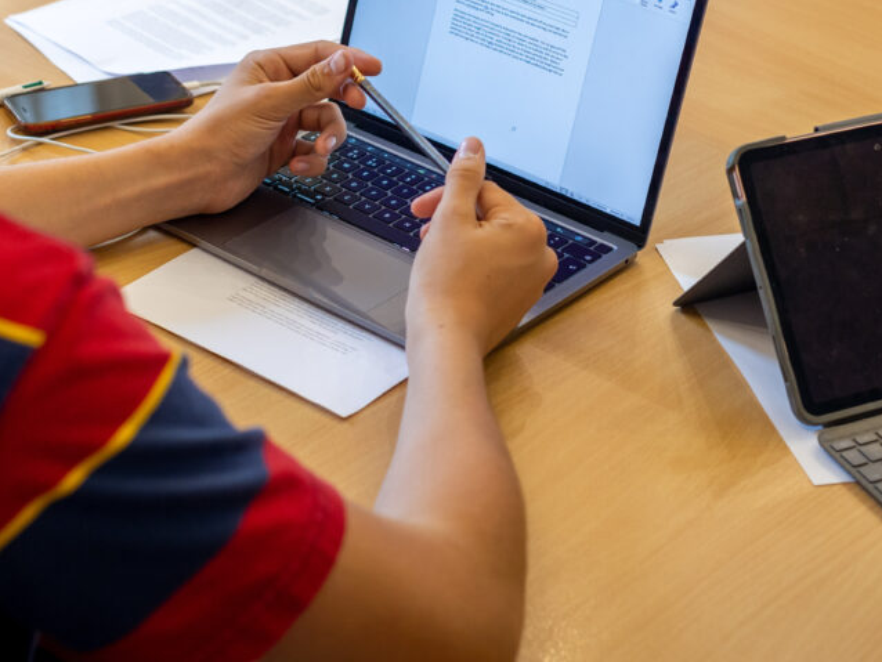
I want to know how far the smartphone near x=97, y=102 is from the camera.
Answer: Around 157.8 cm
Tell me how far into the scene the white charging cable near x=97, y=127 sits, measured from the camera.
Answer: Around 157.4 cm
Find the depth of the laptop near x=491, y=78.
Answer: Around 146.6 cm
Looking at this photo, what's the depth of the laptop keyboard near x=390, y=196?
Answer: Around 147.0 cm
